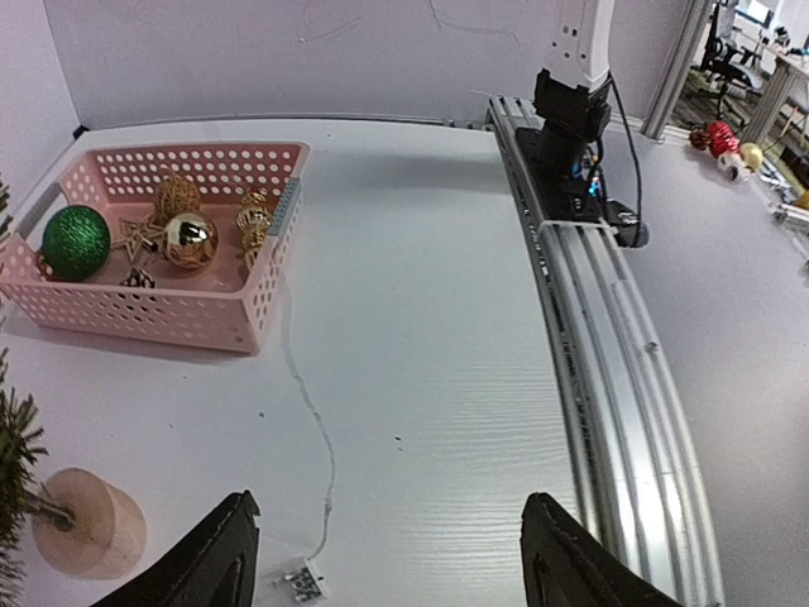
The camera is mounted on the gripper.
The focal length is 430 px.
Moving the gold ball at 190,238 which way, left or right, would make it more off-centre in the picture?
left
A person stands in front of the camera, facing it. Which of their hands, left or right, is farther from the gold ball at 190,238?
left
